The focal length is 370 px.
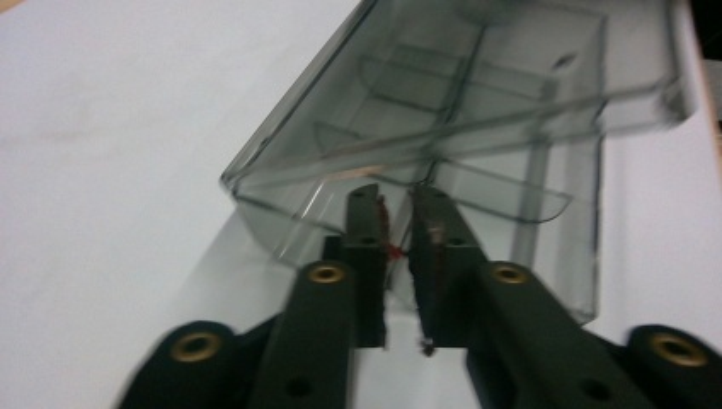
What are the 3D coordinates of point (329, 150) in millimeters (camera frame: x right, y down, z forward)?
(-16, -27, 186)

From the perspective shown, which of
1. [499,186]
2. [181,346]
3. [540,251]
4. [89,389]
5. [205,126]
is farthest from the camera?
[205,126]

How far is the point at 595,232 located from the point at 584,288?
0.031 meters

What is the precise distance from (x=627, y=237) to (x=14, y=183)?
308 mm

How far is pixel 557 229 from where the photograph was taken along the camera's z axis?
172 mm

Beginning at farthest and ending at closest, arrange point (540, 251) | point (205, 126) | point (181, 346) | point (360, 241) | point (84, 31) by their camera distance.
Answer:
point (84, 31)
point (205, 126)
point (540, 251)
point (360, 241)
point (181, 346)

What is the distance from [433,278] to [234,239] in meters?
0.119

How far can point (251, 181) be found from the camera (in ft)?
0.443

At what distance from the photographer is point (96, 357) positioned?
0.142 meters

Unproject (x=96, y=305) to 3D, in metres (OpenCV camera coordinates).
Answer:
(-0.111, 0.042, 0.154)

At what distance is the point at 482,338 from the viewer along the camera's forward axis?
6.9cm

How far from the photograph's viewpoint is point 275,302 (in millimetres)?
154

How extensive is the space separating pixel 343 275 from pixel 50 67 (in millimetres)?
297

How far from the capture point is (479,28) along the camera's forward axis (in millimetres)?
230

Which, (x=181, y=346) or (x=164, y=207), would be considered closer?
(x=181, y=346)

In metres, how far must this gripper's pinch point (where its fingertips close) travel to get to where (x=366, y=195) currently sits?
0.018

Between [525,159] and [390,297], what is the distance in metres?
0.106

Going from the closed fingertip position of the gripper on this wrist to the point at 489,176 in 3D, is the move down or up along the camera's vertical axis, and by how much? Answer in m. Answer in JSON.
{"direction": "up", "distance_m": 0.022}

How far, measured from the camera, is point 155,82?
24.0cm

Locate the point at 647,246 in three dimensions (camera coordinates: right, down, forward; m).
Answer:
(0.132, 0.019, 0.168)

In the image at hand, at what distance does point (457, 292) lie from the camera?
78 millimetres

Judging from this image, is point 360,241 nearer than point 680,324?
Yes

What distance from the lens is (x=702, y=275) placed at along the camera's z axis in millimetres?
160

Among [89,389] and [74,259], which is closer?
[89,389]

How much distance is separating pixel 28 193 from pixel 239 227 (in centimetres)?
11.5

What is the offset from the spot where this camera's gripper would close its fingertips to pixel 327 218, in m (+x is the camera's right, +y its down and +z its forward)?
(-0.025, -0.001, 0.063)

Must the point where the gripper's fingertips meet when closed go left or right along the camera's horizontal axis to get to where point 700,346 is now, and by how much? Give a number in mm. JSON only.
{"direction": "right", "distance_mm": 43}
